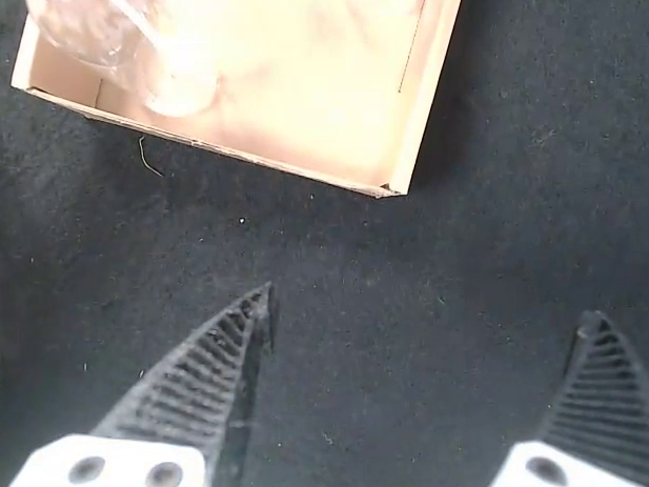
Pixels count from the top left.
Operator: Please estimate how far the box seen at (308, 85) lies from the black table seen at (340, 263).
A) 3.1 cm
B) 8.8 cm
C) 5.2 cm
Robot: B
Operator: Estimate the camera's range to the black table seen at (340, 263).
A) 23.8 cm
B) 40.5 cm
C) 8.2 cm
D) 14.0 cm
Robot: A
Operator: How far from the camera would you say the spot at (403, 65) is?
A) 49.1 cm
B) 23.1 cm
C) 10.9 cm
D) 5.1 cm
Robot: B
